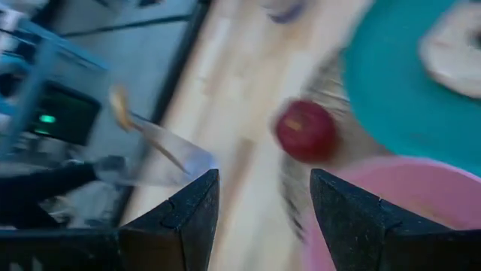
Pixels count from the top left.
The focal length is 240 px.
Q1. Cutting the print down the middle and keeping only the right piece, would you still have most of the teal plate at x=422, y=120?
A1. yes

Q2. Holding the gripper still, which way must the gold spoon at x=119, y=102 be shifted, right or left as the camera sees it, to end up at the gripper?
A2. right

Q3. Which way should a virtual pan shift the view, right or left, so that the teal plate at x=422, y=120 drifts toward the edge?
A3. left

